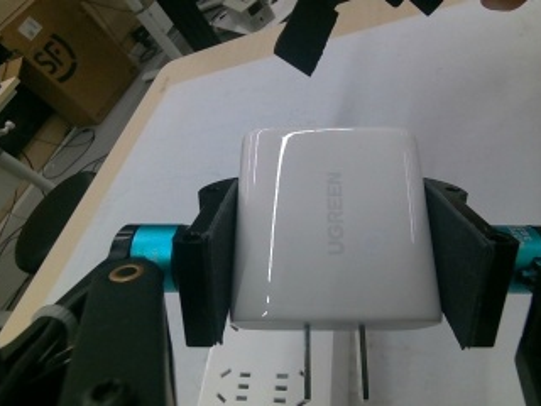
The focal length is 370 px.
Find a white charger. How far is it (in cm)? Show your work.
Pixel: (333, 266)
Opposite edges: (237, 229), (428, 229)
Size in the image = 428 - 237 = 191 px
True size ≈ 4.7 cm
Depth = focal length * true size / size in the image = 370 * 4.7 / 191 = 9.1 cm
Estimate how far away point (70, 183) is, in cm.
105.1
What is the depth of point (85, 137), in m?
2.305
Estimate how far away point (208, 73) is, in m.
0.542
